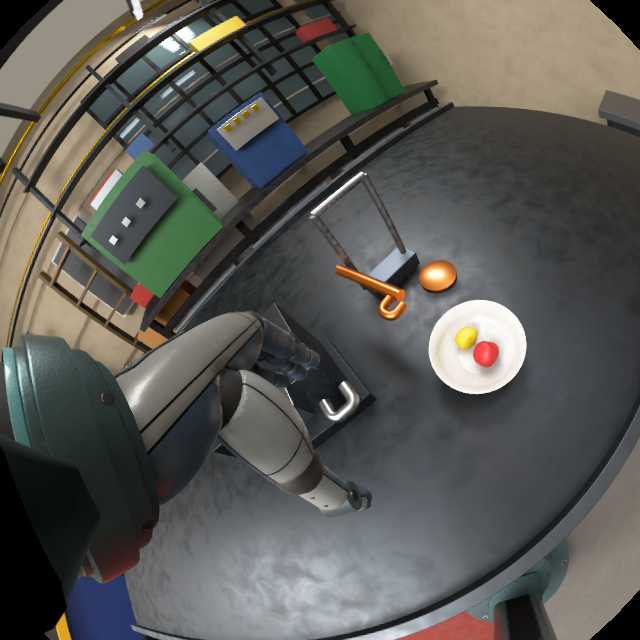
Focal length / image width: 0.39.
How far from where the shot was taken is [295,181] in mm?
2998

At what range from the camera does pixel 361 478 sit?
38.5cm

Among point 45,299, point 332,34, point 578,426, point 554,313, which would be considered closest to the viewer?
point 578,426

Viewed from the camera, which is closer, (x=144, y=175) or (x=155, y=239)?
(x=144, y=175)

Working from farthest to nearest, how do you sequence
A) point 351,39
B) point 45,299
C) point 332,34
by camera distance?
point 45,299 > point 332,34 > point 351,39

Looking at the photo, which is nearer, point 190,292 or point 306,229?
point 306,229

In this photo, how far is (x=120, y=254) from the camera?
59.46 inches

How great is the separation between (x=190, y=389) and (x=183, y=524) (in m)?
0.854

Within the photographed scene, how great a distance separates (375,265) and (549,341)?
0.469 metres

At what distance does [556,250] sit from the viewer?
36.4 centimetres

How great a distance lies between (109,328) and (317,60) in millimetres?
3706

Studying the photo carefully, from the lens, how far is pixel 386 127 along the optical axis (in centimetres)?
200.8

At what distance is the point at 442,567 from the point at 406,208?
897 mm

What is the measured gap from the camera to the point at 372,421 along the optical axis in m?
0.438

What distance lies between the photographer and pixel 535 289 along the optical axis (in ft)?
1.207

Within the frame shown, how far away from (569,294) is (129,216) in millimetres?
2326

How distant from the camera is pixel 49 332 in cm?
225.5

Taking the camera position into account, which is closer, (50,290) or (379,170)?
(379,170)

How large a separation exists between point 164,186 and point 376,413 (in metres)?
1.972

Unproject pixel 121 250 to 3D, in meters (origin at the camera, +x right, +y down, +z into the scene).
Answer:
(-1.562, -0.547, 1.500)

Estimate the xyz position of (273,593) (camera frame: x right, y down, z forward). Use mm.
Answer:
(-98, 574, 296)

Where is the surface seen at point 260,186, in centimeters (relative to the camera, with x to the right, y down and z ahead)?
(-50.9, -114.1, 190.8)

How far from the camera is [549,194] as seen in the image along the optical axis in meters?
0.424
